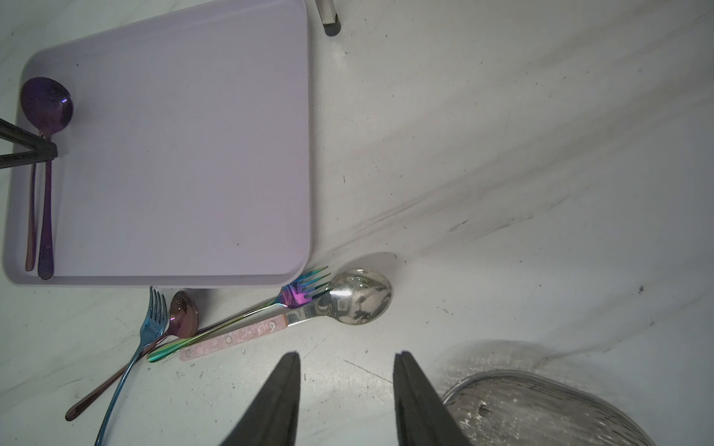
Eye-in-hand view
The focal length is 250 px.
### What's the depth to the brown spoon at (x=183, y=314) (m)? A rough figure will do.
0.23 m.

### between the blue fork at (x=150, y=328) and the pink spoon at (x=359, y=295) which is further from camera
The blue fork.

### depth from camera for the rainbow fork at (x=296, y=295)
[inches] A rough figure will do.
9 in.

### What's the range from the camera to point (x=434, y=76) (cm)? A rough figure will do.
21 cm.

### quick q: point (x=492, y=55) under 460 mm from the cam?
Yes.

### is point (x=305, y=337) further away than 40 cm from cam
No.

